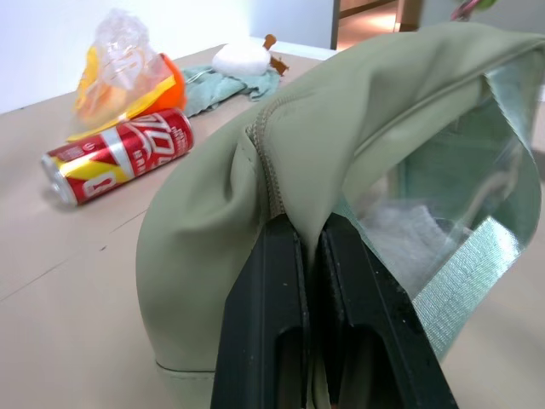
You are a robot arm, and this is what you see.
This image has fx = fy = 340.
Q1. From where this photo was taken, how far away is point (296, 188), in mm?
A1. 88

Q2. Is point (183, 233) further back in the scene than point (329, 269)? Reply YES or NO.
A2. YES

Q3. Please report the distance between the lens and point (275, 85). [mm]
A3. 540

